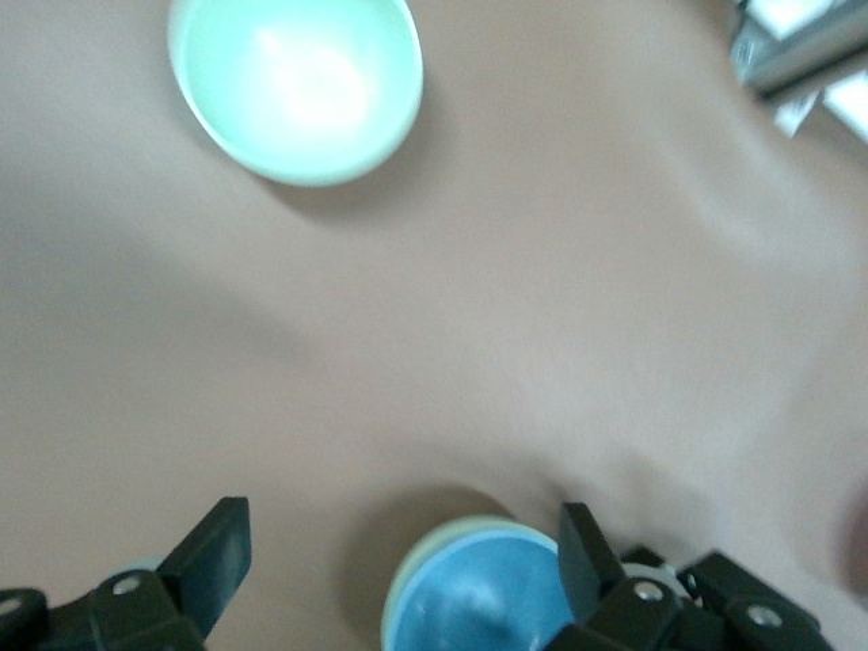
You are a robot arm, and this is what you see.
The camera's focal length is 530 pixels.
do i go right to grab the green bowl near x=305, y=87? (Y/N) N.
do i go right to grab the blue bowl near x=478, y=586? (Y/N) Y.
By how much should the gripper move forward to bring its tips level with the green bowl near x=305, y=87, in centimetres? About 19.5cm.
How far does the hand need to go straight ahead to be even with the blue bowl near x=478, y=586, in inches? About 7.4in.
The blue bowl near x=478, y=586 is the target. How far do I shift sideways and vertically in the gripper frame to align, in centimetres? 3.8cm to the right, 13.2cm down.
